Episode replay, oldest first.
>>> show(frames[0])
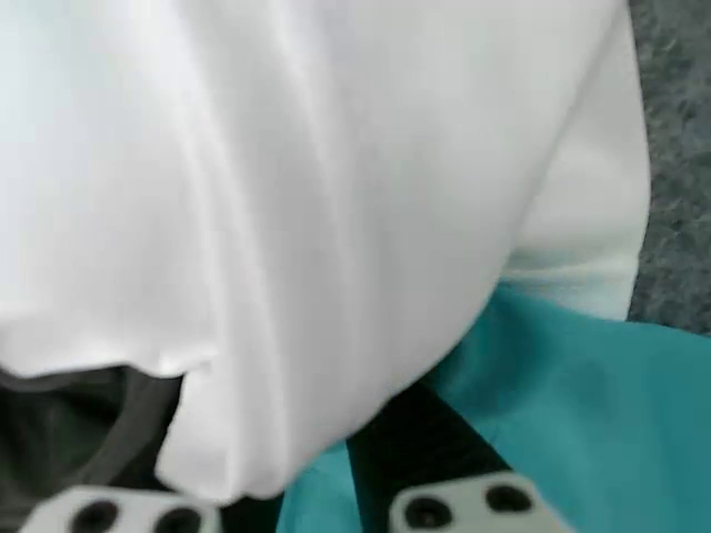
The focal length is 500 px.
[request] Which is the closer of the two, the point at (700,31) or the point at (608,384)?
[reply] The point at (700,31).
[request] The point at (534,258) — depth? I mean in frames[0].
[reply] About 0.138 metres.
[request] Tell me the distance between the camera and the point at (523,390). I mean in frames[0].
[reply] About 0.154 metres.
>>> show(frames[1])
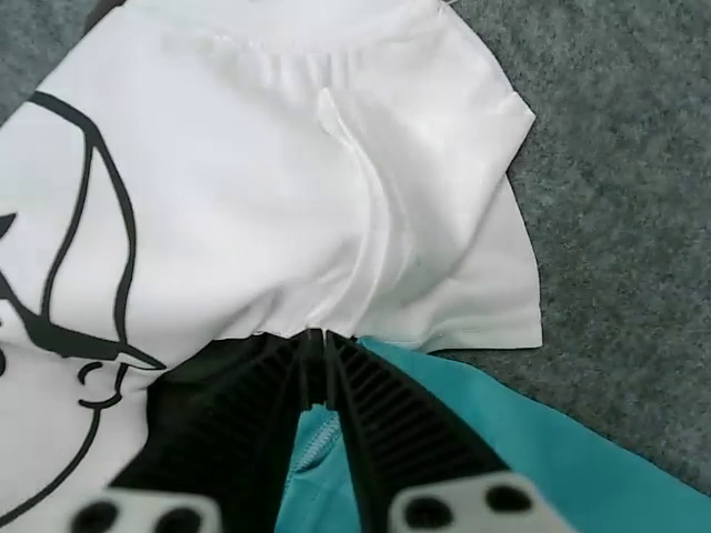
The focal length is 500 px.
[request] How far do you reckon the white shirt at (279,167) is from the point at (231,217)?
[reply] About 0.022 metres.
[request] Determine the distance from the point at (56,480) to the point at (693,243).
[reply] About 0.250 metres.
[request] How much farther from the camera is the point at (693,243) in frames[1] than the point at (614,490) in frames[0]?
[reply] 0.033 metres.
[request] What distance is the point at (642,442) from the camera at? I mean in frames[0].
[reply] About 0.156 metres.
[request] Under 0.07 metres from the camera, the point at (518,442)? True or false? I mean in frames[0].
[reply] False.
